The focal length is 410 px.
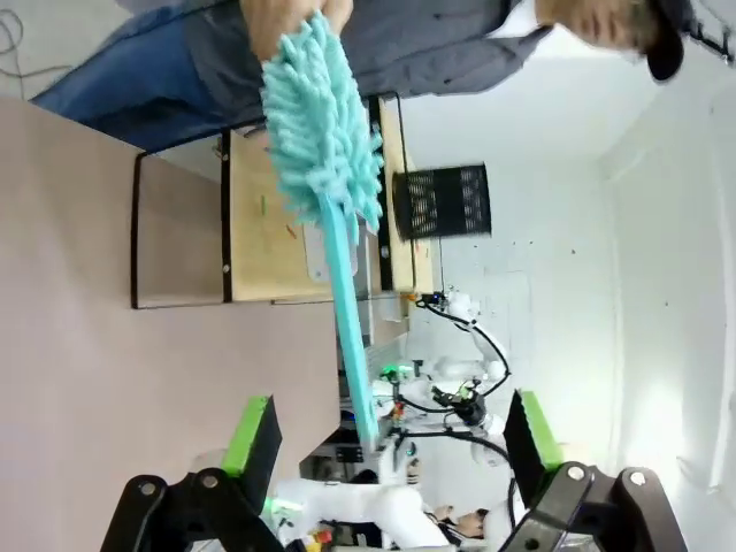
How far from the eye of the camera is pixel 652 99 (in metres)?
2.214

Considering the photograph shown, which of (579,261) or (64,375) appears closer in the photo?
(64,375)

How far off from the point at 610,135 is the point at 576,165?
69.2 cm

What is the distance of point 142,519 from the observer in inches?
3.10

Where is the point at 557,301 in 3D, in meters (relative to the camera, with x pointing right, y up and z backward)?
(1.691, -0.040, -3.631)

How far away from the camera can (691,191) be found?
1971 mm

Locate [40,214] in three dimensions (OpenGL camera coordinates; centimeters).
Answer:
(-36.3, 9.0, -34.1)

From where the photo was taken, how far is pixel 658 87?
2.052m

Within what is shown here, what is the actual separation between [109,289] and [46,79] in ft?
4.111

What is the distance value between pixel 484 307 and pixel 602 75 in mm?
2329

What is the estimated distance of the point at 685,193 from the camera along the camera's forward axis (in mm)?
2040

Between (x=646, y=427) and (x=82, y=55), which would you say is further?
(x=646, y=427)

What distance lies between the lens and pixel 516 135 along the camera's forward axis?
326.5 cm

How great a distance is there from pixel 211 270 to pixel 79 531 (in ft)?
1.516

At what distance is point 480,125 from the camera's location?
317.4 cm

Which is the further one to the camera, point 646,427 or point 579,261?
point 579,261

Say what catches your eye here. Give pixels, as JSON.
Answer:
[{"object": "duster", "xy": [323, 128]}]

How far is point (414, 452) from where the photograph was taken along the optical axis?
128.46 inches
